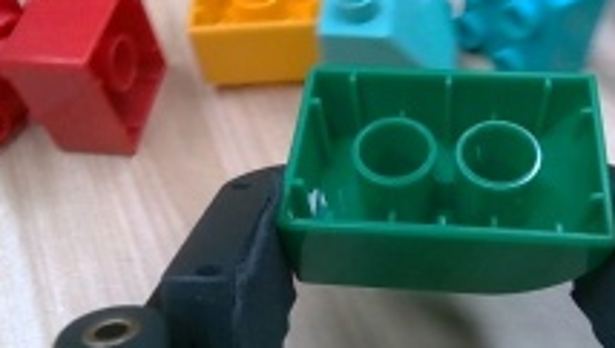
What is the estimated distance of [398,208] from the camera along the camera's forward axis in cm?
8.6

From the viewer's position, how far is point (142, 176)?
0.506 feet

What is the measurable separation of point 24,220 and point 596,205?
12.4 cm

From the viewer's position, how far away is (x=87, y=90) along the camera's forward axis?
0.460 ft

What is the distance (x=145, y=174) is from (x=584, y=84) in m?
0.105

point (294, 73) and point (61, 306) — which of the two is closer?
point (61, 306)

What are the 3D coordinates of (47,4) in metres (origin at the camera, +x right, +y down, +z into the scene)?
(-0.056, -0.037, 0.144)

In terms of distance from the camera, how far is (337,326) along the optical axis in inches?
5.05

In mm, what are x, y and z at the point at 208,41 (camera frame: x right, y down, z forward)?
(-23, -31, 150)

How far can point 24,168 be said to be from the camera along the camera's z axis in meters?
0.159

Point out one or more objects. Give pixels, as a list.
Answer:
- green block [446, 179]

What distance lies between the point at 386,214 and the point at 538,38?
78 mm

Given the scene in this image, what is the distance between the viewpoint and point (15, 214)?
0.498 feet

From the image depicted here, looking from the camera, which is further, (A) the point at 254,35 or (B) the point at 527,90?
(A) the point at 254,35

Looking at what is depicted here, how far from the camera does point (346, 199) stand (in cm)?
9.7

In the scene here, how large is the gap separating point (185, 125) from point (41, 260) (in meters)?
0.045

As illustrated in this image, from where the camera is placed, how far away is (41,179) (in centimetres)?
15.7
